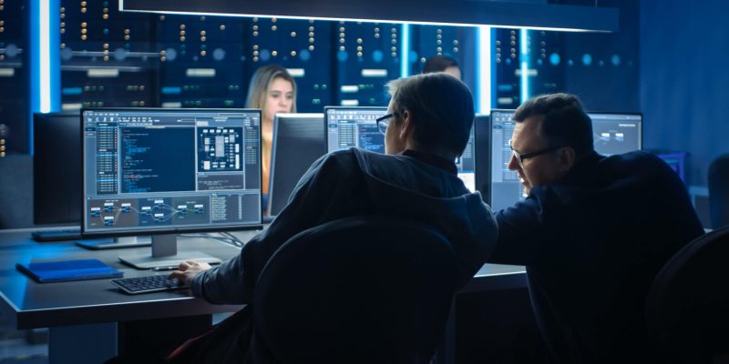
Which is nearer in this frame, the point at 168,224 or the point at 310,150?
the point at 168,224

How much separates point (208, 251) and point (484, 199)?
1.05 meters

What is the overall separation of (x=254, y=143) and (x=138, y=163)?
0.35 metres

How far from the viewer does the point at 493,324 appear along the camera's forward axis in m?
2.53

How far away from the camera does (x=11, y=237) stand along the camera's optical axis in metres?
2.64

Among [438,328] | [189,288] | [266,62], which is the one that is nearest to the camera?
[438,328]

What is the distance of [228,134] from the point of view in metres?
2.24

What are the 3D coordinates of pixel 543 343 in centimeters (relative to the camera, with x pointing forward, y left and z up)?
(200, -48, -44)

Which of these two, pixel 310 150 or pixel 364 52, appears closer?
pixel 310 150

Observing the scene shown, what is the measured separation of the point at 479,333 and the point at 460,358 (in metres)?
0.11

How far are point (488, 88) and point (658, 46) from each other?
128 centimetres

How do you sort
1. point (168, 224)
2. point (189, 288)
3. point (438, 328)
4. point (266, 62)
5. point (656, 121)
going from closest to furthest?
point (438, 328) < point (189, 288) < point (168, 224) < point (656, 121) < point (266, 62)

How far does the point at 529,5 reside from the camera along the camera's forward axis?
3061 mm

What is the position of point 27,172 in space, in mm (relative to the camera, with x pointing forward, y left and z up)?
(2699, 1222, 35)

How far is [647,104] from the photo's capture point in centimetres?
543

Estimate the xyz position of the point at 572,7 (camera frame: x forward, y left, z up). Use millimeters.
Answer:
(3168, -887, 744)

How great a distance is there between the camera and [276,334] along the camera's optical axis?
127 centimetres

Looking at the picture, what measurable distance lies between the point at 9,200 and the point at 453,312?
1651mm

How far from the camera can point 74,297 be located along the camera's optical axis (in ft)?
5.56

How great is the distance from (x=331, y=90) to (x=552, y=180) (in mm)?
6680

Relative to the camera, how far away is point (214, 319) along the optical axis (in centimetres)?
316

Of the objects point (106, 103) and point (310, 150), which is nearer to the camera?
point (310, 150)

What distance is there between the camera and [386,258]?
1.22 meters
